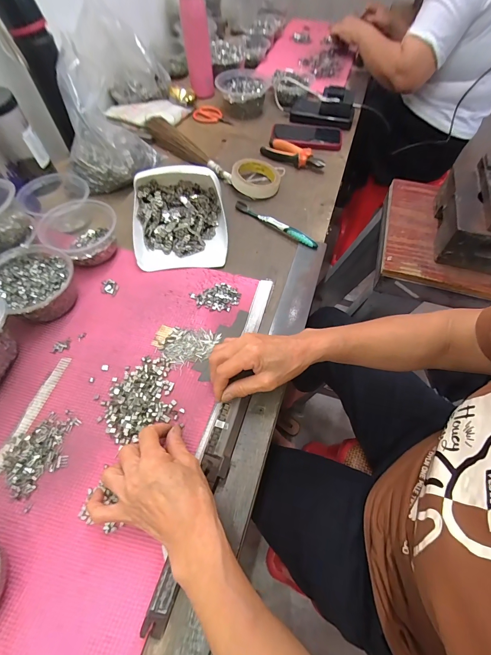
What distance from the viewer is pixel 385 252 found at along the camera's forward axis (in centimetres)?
57.8

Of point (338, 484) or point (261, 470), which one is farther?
point (338, 484)

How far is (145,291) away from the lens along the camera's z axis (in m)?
0.482

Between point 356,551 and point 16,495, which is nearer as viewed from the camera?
point 16,495

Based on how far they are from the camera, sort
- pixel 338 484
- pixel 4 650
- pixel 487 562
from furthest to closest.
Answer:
pixel 338 484
pixel 4 650
pixel 487 562

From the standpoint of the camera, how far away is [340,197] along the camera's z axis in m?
1.502

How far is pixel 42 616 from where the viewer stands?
28.5 cm

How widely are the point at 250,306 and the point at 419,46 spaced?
3.043ft

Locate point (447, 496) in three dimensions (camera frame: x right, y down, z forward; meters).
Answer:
(0.191, 0.160, 0.270)

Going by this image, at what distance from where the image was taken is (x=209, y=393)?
39.4 cm

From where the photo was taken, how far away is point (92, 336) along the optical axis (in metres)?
0.442

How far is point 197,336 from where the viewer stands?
1.425 ft

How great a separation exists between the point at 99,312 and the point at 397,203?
0.637 metres

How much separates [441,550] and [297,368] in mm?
203

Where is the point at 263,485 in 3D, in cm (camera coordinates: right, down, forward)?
(3.2, 27.9, 52.2)

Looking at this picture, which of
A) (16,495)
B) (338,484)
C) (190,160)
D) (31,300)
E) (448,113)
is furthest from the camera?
(448,113)

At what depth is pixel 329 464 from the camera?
0.567 metres

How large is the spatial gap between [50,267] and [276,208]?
38.8 centimetres

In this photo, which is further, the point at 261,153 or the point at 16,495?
the point at 261,153

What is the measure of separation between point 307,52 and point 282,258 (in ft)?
3.377

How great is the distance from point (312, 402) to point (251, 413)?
750 mm

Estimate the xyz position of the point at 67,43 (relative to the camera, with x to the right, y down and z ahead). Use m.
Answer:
(-0.302, -0.483, 0.539)

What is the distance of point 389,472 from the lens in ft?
1.390
